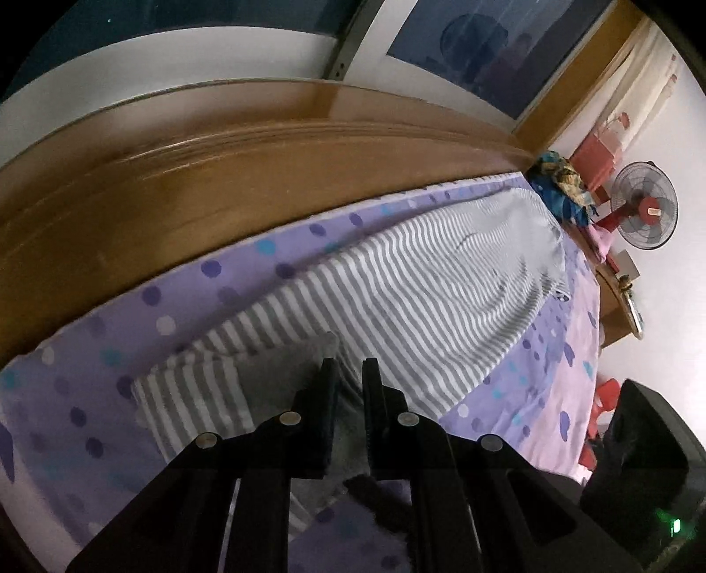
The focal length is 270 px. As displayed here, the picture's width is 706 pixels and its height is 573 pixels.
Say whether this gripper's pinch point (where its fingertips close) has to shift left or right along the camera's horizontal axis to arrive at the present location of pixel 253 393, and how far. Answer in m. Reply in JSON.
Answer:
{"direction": "left", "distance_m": 0.050}

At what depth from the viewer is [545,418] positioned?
21.5 centimetres

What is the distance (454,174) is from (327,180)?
0.813ft

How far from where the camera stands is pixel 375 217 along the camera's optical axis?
0.241 meters

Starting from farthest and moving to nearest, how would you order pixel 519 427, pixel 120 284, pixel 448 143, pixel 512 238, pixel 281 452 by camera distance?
pixel 512 238, pixel 448 143, pixel 519 427, pixel 120 284, pixel 281 452

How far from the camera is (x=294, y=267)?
0.181 meters

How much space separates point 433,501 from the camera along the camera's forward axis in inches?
1.83

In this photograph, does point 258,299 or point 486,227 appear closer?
point 258,299

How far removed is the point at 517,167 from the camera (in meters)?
0.596

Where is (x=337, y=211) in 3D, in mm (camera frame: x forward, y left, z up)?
(225, 13, 71)

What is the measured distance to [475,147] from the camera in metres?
0.333

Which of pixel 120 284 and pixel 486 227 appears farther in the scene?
pixel 486 227

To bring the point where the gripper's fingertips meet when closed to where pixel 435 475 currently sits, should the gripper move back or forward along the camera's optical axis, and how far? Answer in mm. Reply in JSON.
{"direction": "back", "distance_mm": 76}

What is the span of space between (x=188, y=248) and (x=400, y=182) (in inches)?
8.84

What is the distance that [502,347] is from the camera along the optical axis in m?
0.225

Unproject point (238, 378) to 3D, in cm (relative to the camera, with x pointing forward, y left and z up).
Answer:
(12.6, 5.8, -4.3)

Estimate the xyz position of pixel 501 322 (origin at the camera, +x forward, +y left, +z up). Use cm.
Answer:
(25.0, -15.5, -2.9)

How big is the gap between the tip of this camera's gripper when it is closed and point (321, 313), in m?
0.050

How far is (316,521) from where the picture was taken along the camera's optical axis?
11.0 centimetres

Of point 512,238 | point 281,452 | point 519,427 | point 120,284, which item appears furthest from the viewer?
point 512,238

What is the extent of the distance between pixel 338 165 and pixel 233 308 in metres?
0.132

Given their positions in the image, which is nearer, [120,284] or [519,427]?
[120,284]

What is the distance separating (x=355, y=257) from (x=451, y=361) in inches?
4.30

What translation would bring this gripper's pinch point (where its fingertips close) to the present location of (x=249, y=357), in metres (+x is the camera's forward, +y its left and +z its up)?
(0.004, 0.054, 0.002)

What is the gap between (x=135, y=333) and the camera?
0.369 ft

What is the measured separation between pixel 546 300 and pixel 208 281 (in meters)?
0.410

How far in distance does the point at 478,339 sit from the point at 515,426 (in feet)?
0.308
